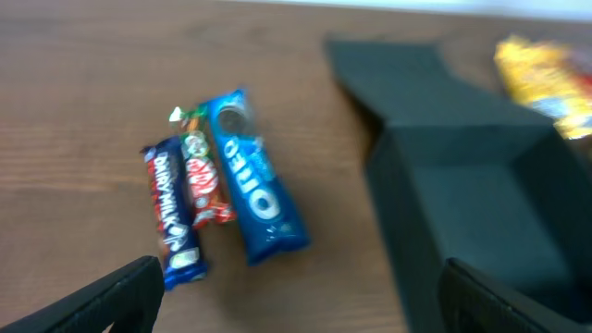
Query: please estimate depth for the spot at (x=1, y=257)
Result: Approx. 24.2cm.
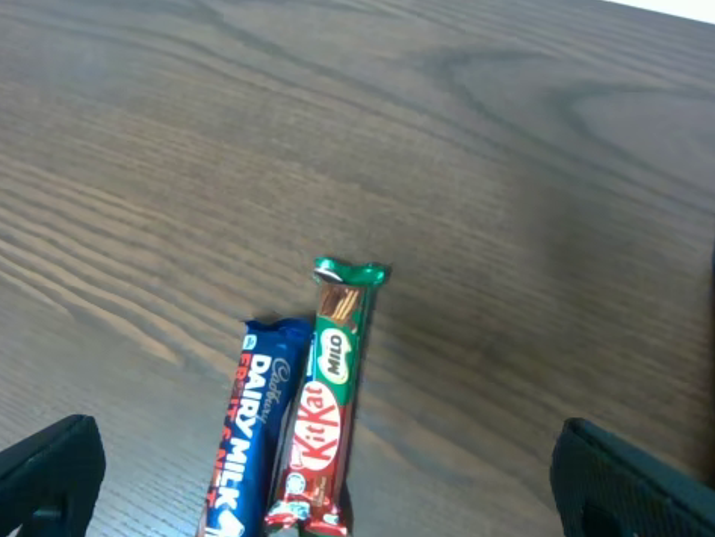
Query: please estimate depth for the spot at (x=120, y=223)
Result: Approx. 30.2cm.
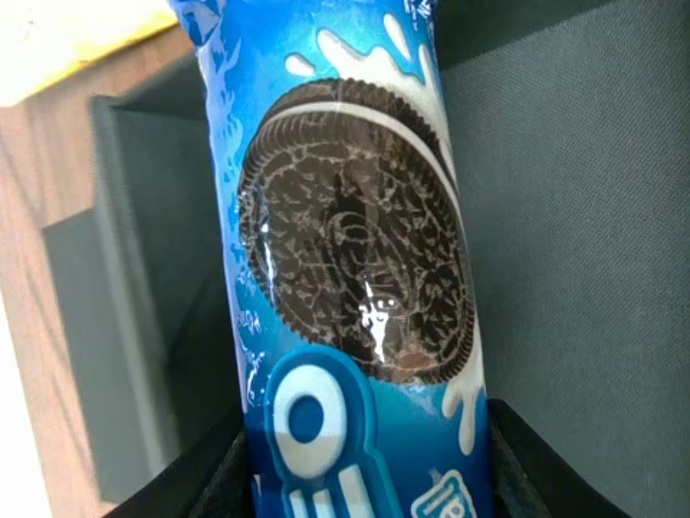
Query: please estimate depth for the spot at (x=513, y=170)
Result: Approx. 15.0cm.
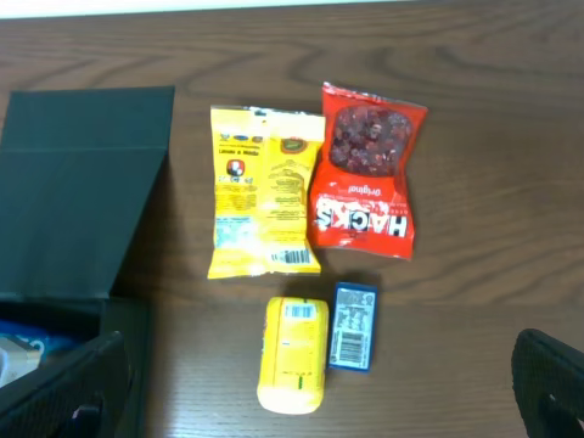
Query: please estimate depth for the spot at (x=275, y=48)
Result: Approx. 46.0cm.
